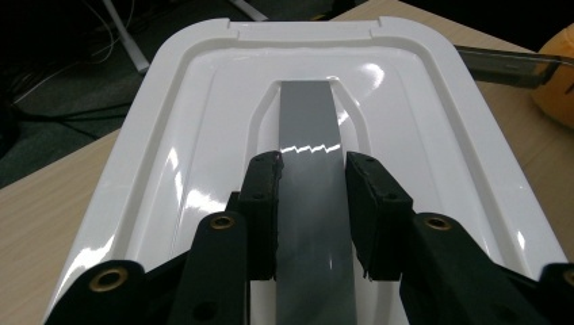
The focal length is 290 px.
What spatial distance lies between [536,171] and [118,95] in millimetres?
1683

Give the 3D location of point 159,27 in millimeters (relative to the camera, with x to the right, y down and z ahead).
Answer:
(-846, -892, 1928)

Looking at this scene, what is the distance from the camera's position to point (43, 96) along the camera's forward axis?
1540 mm

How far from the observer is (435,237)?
0.065 meters

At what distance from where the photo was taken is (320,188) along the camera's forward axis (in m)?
0.102

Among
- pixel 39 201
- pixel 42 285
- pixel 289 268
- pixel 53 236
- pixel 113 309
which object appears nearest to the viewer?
pixel 113 309

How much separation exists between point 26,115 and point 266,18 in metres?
1.394

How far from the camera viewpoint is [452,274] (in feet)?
0.180

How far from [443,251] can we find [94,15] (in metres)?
2.264

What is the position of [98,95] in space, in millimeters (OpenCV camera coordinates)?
(-982, -350, 1516)

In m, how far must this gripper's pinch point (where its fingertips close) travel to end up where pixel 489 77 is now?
0.251

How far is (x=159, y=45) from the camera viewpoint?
178.8cm

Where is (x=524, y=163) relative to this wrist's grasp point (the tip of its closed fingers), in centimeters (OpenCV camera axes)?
(26.5, -0.7, 22.3)

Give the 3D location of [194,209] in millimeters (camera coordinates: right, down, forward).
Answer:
(-42, 21, 132)

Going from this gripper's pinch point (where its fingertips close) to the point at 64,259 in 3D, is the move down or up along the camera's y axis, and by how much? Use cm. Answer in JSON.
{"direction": "down", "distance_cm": 9.3}

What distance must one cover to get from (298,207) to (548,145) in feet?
1.317

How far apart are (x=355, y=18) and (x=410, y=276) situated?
1.908 ft

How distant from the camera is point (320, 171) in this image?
108mm

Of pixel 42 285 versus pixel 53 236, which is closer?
pixel 42 285

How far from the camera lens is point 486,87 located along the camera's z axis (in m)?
0.417

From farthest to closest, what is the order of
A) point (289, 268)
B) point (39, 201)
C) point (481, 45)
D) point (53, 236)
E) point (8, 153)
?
point (8, 153)
point (481, 45)
point (39, 201)
point (53, 236)
point (289, 268)

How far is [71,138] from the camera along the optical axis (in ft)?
4.386

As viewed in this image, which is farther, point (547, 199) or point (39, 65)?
point (39, 65)

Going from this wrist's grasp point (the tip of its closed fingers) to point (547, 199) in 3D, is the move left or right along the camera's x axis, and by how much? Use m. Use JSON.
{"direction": "right", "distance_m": 0.265}

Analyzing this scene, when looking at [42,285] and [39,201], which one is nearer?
[42,285]

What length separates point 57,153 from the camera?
1284 millimetres

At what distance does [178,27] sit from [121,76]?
541 mm
